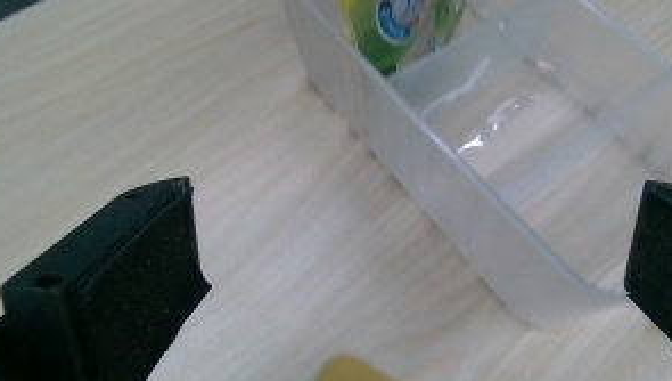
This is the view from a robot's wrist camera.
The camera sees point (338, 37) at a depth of 0.211m.
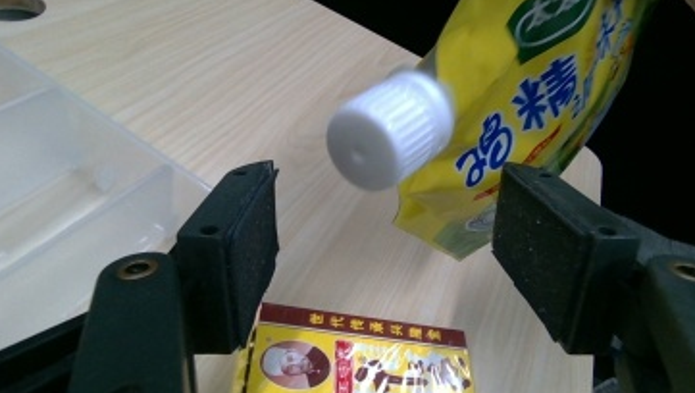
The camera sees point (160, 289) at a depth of 0.068m.
